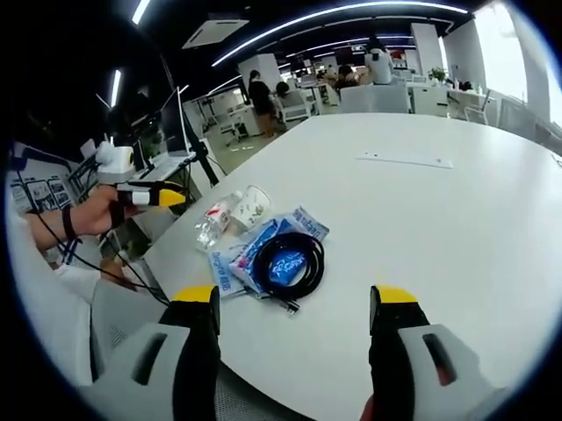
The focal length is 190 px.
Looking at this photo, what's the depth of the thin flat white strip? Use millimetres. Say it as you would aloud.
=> four hundred forty-four millimetres
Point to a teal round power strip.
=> not found
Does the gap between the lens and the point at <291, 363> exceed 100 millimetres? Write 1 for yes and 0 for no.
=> 1
